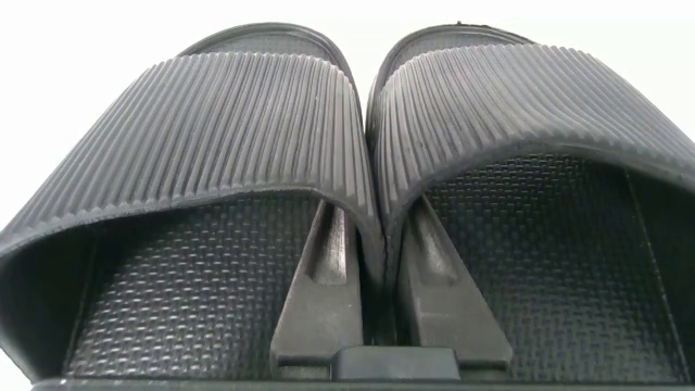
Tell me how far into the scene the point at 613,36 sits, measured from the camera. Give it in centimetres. The camera is 26.4 cm from the point at 613,36.
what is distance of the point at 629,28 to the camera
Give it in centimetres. It's about 26.2 cm away.
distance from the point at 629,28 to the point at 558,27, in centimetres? Around 4.9 cm, point to point.
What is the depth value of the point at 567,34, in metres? Around 0.270 m.
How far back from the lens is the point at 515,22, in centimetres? It's roughly 27.4 cm from the lens.
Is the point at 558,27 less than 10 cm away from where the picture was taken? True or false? False.
